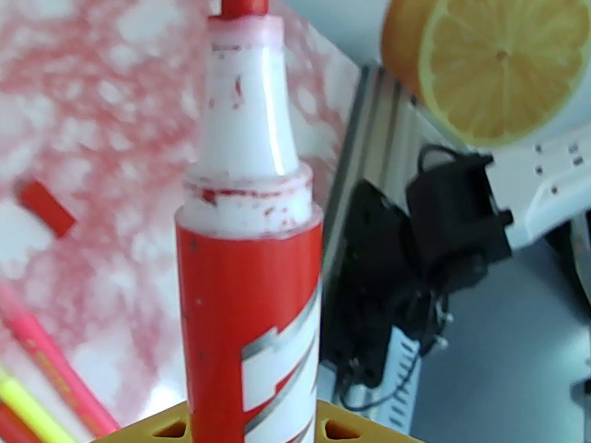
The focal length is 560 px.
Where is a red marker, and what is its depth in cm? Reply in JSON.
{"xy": [249, 225], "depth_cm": 4.9}
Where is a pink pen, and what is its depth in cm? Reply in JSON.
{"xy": [5, 298], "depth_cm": 27.8}
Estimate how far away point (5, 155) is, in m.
0.33
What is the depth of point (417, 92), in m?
0.70
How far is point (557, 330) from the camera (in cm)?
64.9
